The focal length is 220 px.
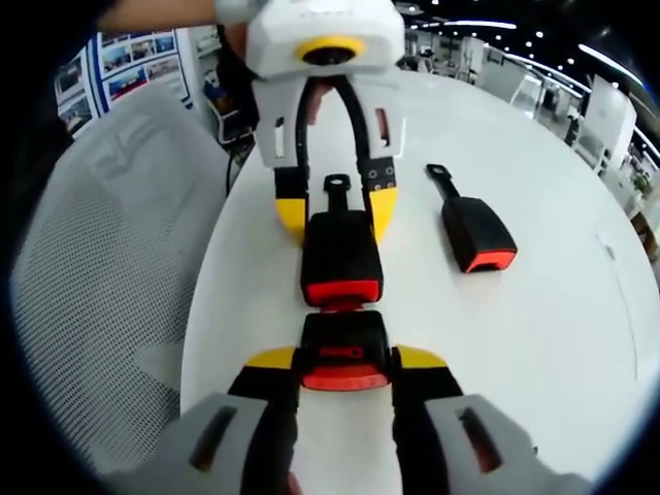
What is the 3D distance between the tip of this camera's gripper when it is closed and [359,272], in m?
0.051

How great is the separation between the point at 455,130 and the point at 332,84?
13.02 inches

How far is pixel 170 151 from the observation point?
17.3cm

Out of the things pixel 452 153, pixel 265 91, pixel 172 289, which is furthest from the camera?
pixel 452 153

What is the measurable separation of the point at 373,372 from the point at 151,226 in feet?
0.721

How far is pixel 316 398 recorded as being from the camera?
10.8 centimetres

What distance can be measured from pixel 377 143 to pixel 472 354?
5.97 inches

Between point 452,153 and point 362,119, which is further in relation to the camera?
point 452,153

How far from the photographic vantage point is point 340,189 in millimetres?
210

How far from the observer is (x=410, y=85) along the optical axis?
61.5 centimetres

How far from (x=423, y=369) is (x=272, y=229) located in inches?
6.41

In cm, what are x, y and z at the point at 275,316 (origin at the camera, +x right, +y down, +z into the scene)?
(-4.2, 4.4, 14.2)

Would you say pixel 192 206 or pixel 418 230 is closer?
pixel 418 230

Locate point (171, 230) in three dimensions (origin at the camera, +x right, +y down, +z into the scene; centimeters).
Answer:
(-16.6, -2.2, 17.2)

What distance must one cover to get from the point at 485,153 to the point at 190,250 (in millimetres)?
438

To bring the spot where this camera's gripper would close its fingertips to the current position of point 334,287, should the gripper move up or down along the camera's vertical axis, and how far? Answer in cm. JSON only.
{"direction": "up", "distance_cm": 4.2}

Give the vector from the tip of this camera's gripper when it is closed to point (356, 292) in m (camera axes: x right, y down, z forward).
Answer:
(0.007, -0.038, 0.003)

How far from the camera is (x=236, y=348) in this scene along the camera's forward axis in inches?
5.05

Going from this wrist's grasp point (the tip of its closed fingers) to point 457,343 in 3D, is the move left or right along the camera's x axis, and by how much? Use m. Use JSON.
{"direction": "right", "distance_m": 0.076}

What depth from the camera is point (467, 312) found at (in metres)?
0.132

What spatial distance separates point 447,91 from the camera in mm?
599

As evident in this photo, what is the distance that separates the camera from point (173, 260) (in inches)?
6.65

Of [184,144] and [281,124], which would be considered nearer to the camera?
[281,124]

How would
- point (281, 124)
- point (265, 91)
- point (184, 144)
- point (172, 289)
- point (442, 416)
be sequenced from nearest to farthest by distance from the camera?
1. point (442, 416)
2. point (265, 91)
3. point (281, 124)
4. point (172, 289)
5. point (184, 144)

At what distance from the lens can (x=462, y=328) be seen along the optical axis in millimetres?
126

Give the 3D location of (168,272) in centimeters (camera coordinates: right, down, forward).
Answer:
(-15.9, 1.9, 16.0)

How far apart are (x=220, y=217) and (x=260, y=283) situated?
0.341 ft
